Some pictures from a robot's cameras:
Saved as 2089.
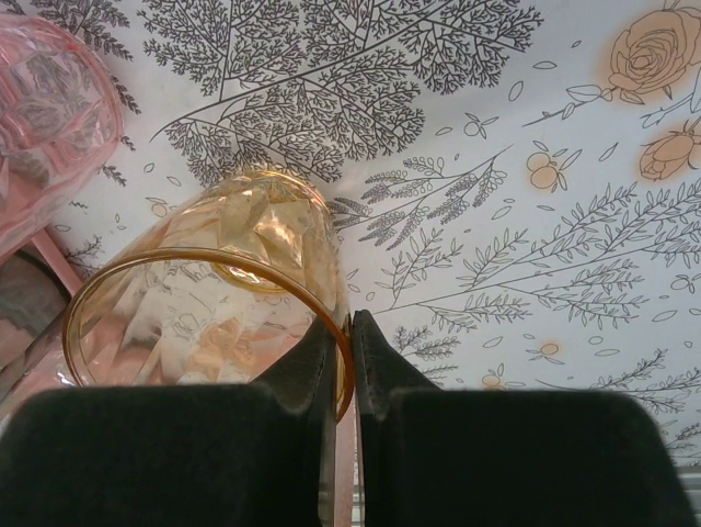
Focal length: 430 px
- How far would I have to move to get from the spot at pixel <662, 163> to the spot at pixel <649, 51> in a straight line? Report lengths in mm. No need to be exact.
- 43 mm
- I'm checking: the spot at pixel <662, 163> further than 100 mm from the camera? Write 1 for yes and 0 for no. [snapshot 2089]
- 1
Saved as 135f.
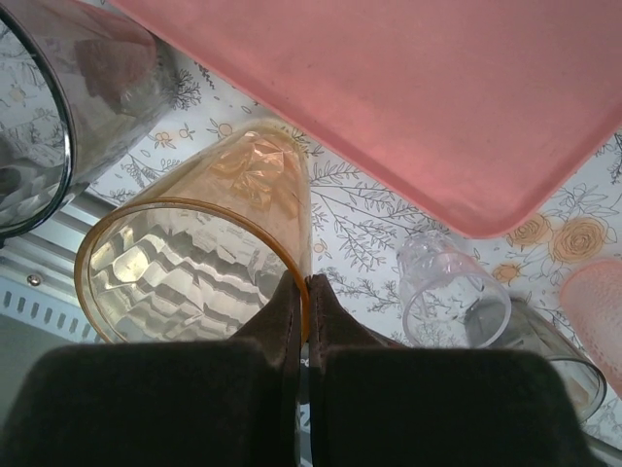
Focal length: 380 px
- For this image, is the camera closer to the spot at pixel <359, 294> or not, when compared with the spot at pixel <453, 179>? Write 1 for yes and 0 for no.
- 0
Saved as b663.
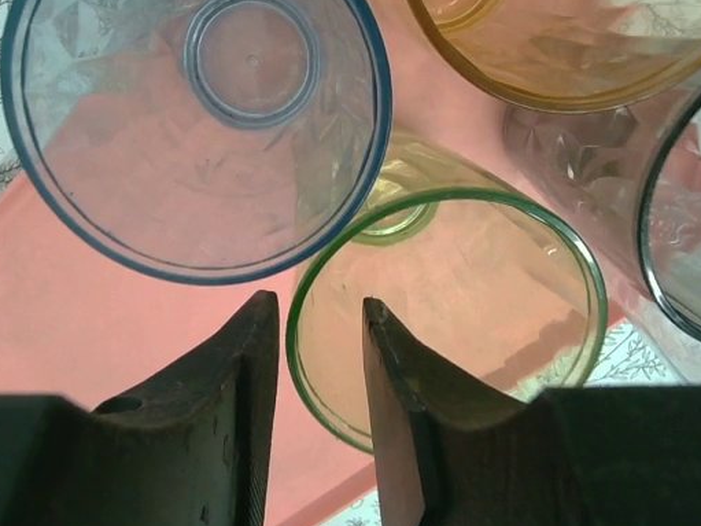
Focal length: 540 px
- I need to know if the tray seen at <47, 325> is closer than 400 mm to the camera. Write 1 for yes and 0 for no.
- 1
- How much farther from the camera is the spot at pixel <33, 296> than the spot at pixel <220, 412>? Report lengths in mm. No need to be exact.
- 206 mm
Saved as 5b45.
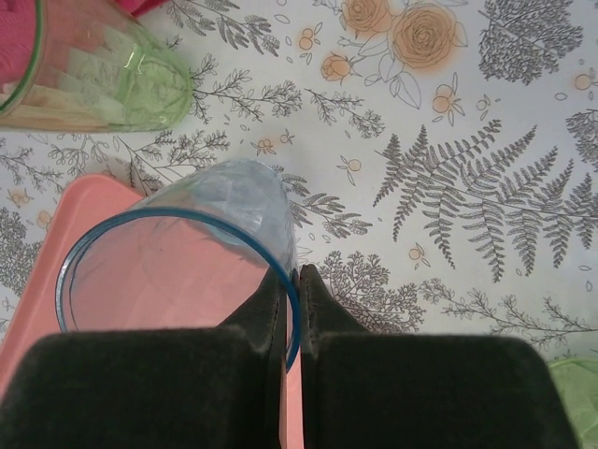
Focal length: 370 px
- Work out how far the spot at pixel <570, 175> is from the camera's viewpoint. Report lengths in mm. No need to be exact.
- 227 mm
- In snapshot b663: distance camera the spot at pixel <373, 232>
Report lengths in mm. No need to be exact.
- 274 mm
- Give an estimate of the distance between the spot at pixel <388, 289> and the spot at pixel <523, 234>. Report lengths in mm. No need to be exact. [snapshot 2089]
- 69 mm
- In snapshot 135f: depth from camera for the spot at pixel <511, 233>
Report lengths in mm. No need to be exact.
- 280 mm
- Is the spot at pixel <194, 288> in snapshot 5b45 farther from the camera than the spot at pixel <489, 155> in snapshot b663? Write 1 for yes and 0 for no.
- 0
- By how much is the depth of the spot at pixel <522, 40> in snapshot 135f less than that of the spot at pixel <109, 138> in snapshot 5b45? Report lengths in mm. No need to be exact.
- 62 mm
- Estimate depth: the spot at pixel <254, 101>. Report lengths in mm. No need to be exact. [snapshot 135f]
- 241 mm
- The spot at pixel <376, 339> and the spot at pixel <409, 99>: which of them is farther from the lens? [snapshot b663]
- The spot at pixel <409, 99>
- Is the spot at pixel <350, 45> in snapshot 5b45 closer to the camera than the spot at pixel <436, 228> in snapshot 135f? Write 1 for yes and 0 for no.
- 1
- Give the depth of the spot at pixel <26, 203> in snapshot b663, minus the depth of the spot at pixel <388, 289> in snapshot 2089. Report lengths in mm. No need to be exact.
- 37 mm
